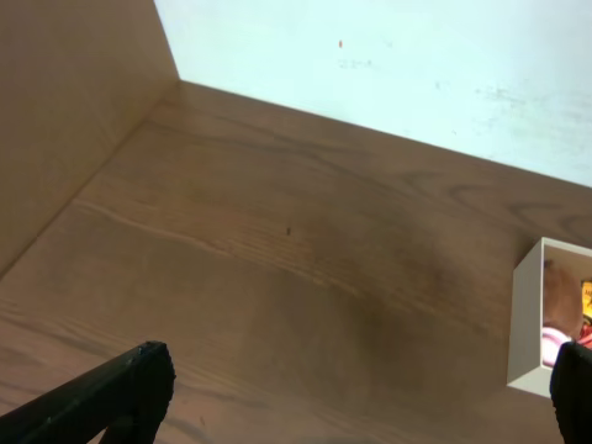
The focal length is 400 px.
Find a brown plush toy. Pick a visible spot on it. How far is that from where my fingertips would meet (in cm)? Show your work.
Where the fingertips would meet: at (351, 364), depth ≈ 9.5 cm
Brown plush toy: at (563, 316), depth ≈ 53.2 cm
Ahead = object depth - fingertip depth = 53.2 - 9.5 = 43.7 cm
Right of the fingertips ≈ 27.9 cm
Down from the fingertips ≈ 9.1 cm
Total distance = √(ahead² + right² + down²) = √(43.7² + 27.9² + 9.1²) = 52.6 cm
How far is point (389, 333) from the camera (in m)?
0.574
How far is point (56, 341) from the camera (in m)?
0.538
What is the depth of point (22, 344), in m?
0.532
